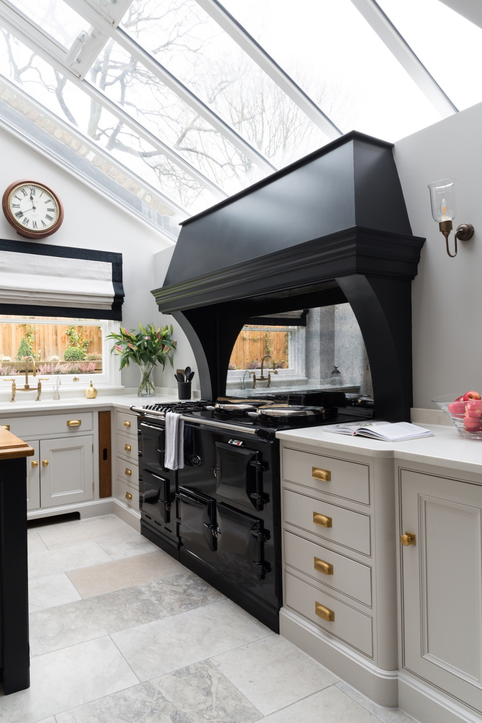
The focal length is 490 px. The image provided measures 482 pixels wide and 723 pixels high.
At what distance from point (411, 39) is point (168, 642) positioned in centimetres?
286

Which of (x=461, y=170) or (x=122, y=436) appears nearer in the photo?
(x=461, y=170)

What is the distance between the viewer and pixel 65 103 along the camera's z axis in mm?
3744

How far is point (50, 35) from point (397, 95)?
2296 millimetres

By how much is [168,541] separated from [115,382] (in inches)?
78.3

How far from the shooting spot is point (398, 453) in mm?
1672

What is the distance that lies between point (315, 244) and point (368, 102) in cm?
94

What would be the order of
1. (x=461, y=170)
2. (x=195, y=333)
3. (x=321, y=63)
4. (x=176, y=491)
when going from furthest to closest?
1. (x=195, y=333)
2. (x=176, y=491)
3. (x=321, y=63)
4. (x=461, y=170)

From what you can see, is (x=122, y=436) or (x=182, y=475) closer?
(x=182, y=475)

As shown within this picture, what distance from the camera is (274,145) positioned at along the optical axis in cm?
311

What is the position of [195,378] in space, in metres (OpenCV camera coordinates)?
(-0.38, 0.14, 4.12)

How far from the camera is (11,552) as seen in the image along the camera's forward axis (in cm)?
186

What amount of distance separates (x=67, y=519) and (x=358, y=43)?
149 inches

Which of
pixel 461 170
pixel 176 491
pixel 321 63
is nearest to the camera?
pixel 461 170

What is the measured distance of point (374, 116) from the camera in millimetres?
2533

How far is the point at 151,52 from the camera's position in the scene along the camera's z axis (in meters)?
2.97

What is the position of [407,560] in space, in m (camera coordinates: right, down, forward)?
(0.57, 0.68, 1.68)

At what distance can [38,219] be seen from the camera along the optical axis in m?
4.21

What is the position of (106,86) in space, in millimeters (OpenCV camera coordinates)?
(-935, -1911, 3406)

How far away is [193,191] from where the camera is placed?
13.2 feet

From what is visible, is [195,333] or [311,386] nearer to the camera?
[311,386]

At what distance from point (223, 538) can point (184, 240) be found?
2096 millimetres

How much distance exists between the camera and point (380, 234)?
2.05m
